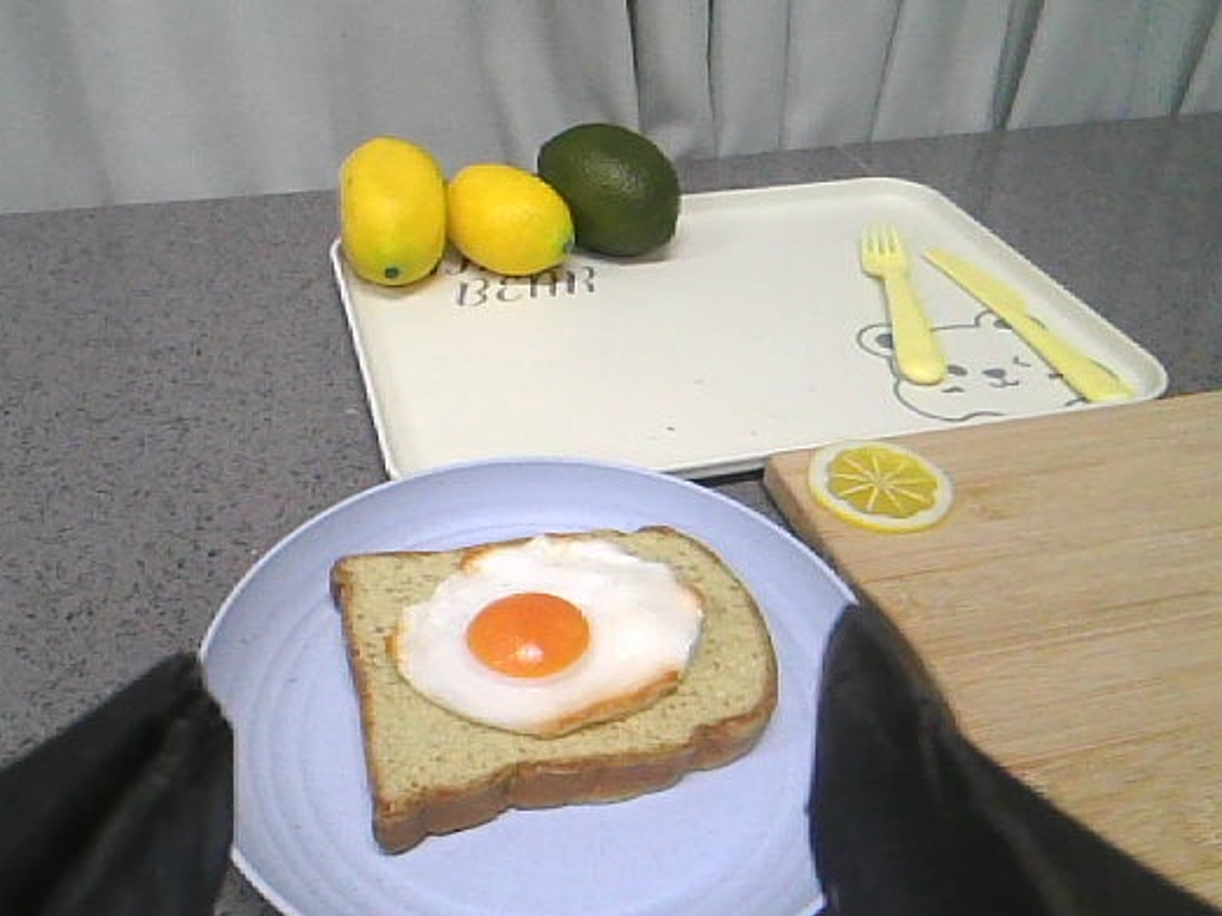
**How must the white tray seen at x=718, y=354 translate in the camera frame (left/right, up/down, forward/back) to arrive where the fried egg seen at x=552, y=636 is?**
8.5 centimeters left, 11.6 centimeters down, 20.7 centimeters back.

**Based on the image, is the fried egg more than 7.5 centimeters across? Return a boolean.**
True

